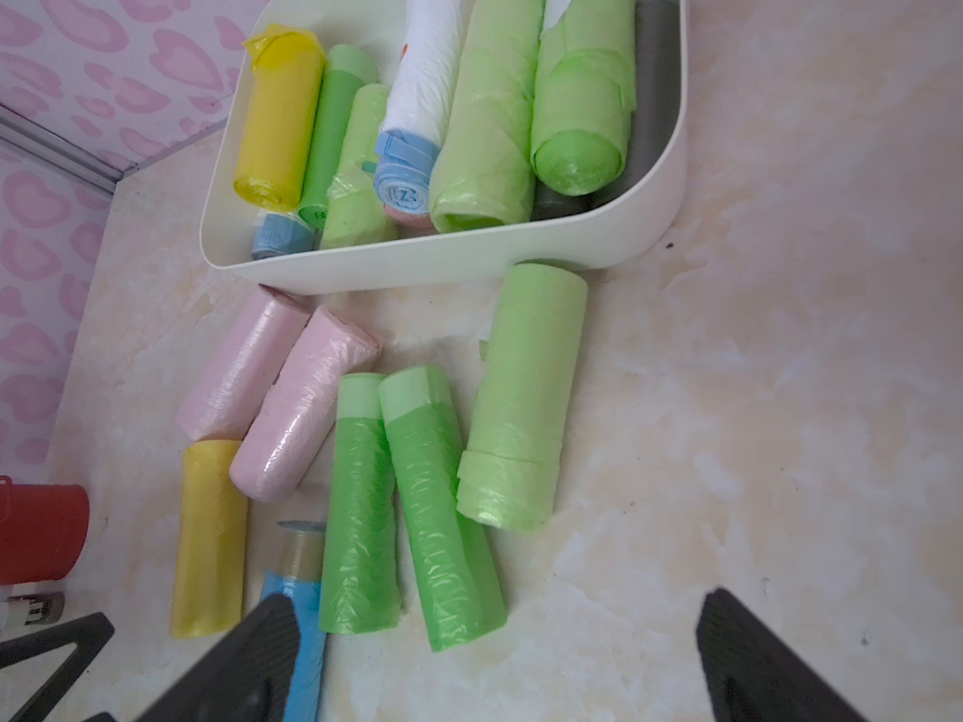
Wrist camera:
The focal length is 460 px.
If the picture were flipped upside down, would the pink roll @ (223, 402) be below the yellow roll @ (287, 52)? no
Which way, right or left, should the robot turn its wrist to bring the pink roll @ (223, 402) to the middle of the picture? left
